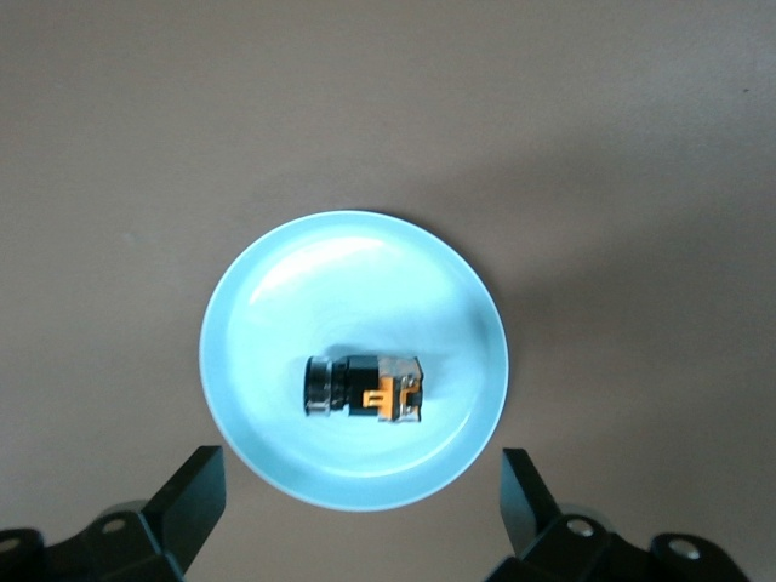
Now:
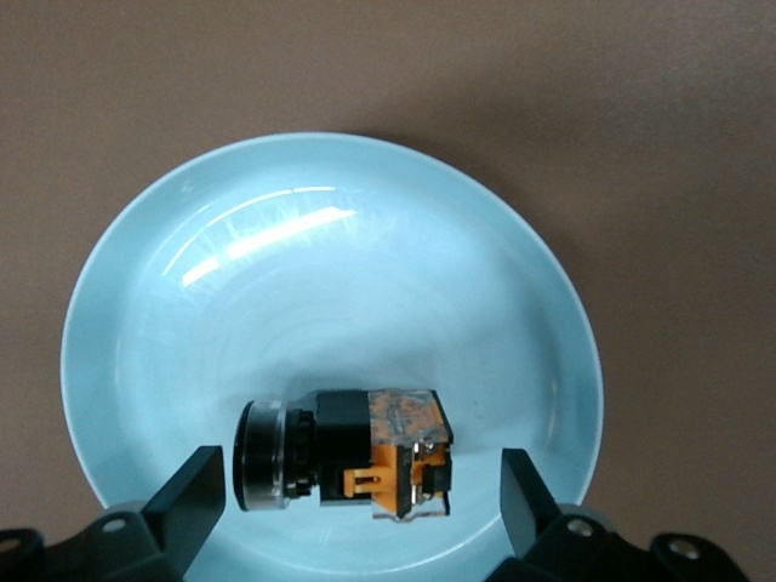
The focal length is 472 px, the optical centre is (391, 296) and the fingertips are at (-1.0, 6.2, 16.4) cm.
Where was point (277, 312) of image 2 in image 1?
[326, 307]
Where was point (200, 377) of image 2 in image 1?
[278, 345]
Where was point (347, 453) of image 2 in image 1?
[365, 382]
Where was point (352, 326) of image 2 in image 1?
[370, 317]
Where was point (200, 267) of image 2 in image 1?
[282, 281]
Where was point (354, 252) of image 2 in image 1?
[373, 275]
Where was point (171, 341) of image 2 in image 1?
[262, 322]
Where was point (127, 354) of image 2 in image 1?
[236, 330]
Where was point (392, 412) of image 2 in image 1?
[391, 365]
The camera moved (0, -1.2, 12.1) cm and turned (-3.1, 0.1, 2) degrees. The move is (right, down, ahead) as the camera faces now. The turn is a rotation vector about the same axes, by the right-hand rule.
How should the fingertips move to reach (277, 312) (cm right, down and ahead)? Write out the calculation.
Match in image 1: (326, 307)
Lens distortion: small
Corrected for the turn = (326, 307) rotated by (3.1, -0.1, -2) degrees = (325, 284)
Parallax in x = 325 − 277 = 48 px
Pixels from centre = 325 − 391 = -66 px
Depth = (focal length × move right − pixels from centre × move ahead) ÷ parallax = (472 × 0 − (-66) × 12.1) ÷ 48 = (0 − (-798.6)) ÷ 48 = 798.6 ÷ 48 = 16.6 cm
Right of the camera = (x − centre x) × depth ÷ focal length = (277 − 391) × 16.6 ÷ 472 = -4.0 cm
Down from the camera = (y − centre y) × depth ÷ focal length = (312 − 296) × 16.6 ÷ 472 = 0.6 cm
From the fingertips = (right, down, depth) − fingertips = (-4.0, 0.6, 16.6) − (-1.0, 6.2, 16.4) = (-3.0, -5.6, 0.2) cm
Between the fingers? no
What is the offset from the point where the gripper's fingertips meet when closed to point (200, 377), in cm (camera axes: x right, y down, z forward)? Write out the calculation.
Match in image 1: (278, 345)
Lens distortion: small
Corrected for the turn = (278, 345) rotated by (3.1, -0.1, -2) degrees = (279, 323)
Parallax in x = 279 − 200 = 79 px
Pixels from centre = 279 − 391 = -112 px
Depth = (focal length × move right − pixels from centre × move ahead) ÷ parallax = (472 × 0 − (-112) × 12.1) ÷ 79 = (0 − (-1355.2)) ÷ 79 = 1355.2 ÷ 79 = 17.2 cm
Right of the camera = (x − centre x) × depth ÷ focal length = (200 − 391) × 17.2 ÷ 472 = -7.0 cm
Down from the camera = (y − centre y) × depth ÷ focal length = (377 − 296) × 17.2 ÷ 472 = 3.0 cm
From the fingertips = (right, down, depth) − fingertips = (-7.0, 3.0, 17.2) − (-1.0, 6.2, 16.4) = (-6.0, -3.2, 0.8) cm
Between the fingers? no
